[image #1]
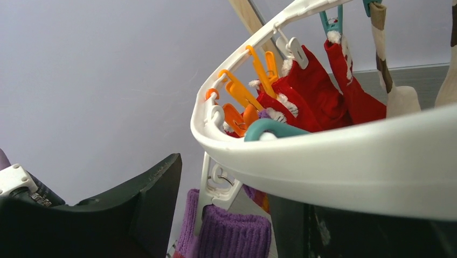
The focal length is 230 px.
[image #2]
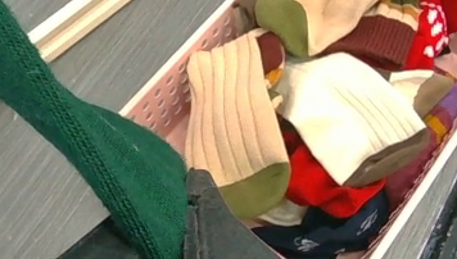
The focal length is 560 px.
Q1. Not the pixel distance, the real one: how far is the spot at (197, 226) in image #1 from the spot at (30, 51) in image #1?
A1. 56.4 cm

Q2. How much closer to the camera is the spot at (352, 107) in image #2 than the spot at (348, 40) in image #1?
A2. 25.1 cm

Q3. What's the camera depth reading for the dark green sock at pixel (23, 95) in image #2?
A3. 8.9 cm

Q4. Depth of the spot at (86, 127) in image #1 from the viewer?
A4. 54.5 cm

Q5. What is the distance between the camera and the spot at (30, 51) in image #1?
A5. 47.2 cm

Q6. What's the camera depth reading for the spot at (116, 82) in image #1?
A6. 56.9 cm

